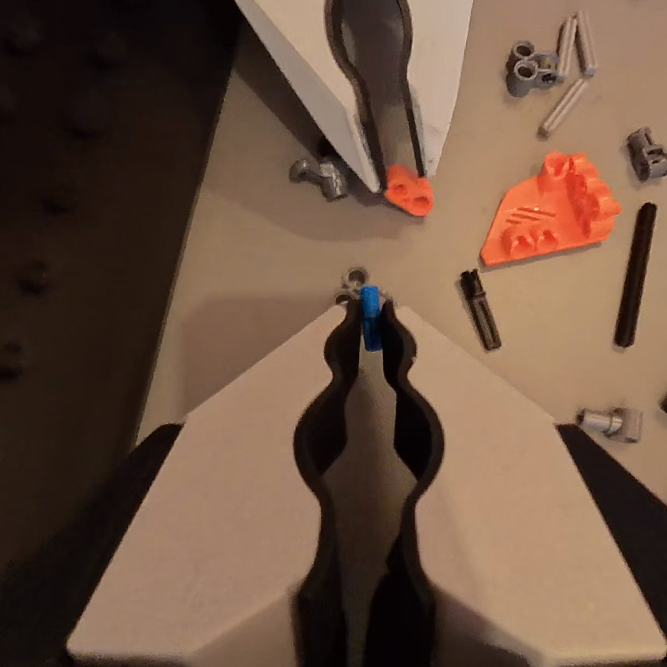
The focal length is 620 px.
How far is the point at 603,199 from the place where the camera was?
0.170 m

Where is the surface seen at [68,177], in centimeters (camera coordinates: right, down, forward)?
(-6.6, -3.9, 16.4)

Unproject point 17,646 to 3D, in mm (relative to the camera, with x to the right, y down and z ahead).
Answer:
(-32, 33, 64)

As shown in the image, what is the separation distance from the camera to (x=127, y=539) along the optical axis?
0.076 m

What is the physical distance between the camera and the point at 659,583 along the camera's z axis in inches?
2.65

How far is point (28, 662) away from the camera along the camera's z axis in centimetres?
6.3

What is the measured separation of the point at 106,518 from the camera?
79 millimetres

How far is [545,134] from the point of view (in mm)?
193

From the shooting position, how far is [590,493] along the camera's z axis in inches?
3.13

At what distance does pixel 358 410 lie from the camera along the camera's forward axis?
16.6 centimetres

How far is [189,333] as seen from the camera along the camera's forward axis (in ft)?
0.568
